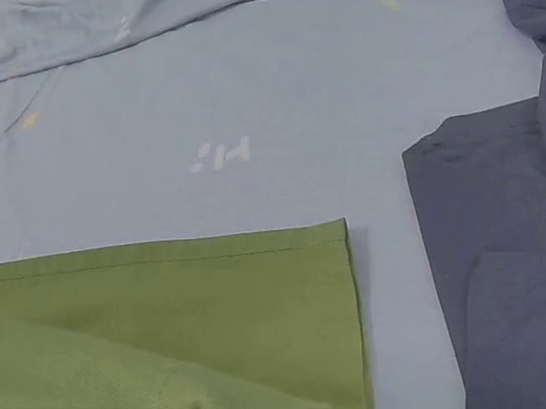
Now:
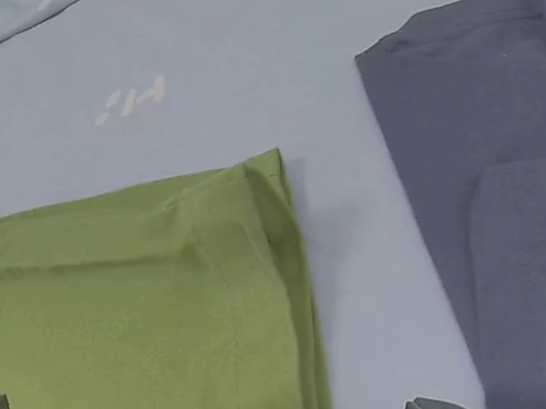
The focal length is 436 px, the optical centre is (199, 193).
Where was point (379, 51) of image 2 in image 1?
[419, 150]
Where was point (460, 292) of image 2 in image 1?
[457, 332]
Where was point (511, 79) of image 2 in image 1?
[510, 188]
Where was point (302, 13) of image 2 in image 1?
[361, 98]
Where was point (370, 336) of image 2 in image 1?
[400, 354]
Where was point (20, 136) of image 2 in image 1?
[117, 168]
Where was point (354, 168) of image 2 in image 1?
[396, 240]
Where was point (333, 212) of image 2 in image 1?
[380, 270]
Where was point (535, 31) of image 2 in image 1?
[534, 149]
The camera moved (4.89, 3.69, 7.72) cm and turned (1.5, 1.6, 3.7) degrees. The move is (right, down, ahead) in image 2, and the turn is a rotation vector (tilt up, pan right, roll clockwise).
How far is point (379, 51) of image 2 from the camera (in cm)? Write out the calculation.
Match in image 1: (419, 150)
Lens distortion: too large to triangulate
Depth ~ 19.6 cm
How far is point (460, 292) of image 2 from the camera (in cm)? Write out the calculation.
Match in image 1: (457, 332)
Lens distortion: too large to triangulate
Depth ~ 12.2 cm
